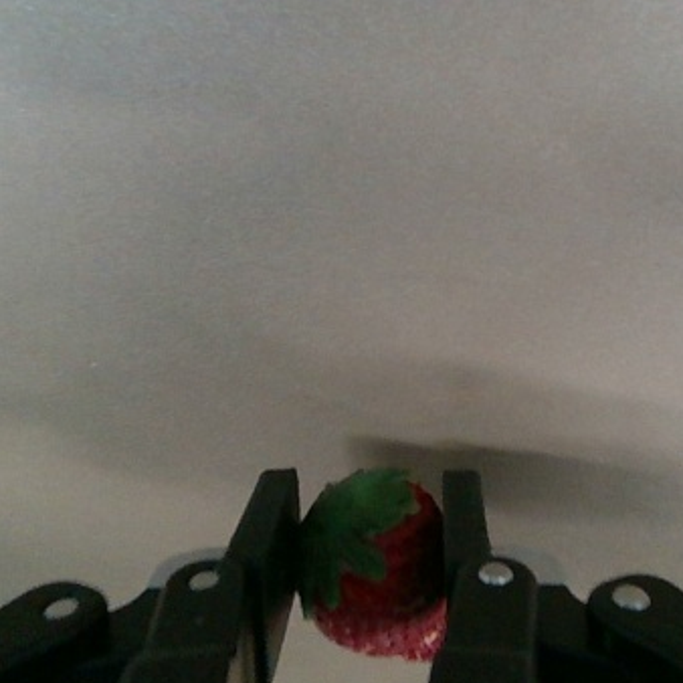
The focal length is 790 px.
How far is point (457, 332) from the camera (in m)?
0.160
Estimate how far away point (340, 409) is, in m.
0.171
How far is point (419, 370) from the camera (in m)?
0.164
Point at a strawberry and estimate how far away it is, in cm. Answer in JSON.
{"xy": [372, 528], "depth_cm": 13.8}
